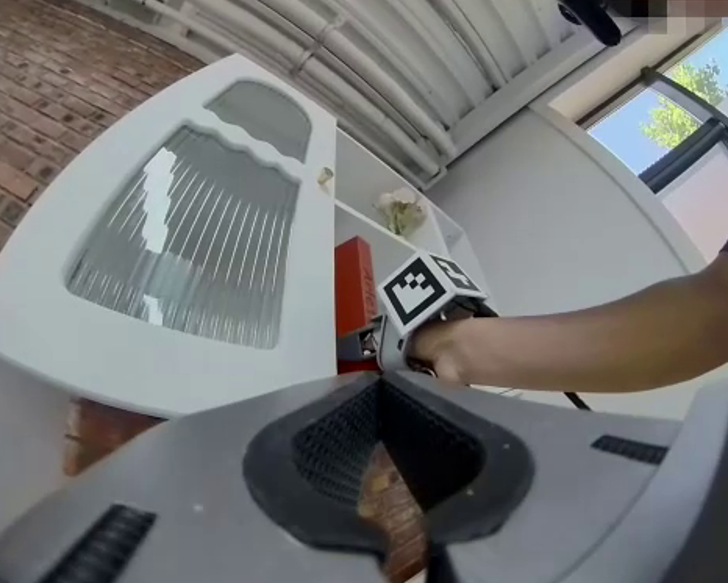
If I'm looking through this camera, how far away is the spot at pixel (163, 221)? In mm, please. A rough figure will do.
189
Out of the red book seen at (355, 305) and the spot at pixel (338, 38), which one is the farther away?
spot at pixel (338, 38)
Give me the range from the camera to the spot at pixel (316, 316). In mm, please. A rough figure will do.
254
Need depth of the spot at pixel (381, 216) from the camera. In mm, please. A rough figure will do.
764
Could you estimate how far the spot at pixel (572, 113) is from the camera? In mm, please. A rough figure will do.
1010
How far into the scene is the spot at pixel (246, 355), counting from the camera? In mm, please. A rough figure will do.
192
Estimate how far from the lens the spot at pixel (260, 263) is. In mm, please. A rough figure will do.
245
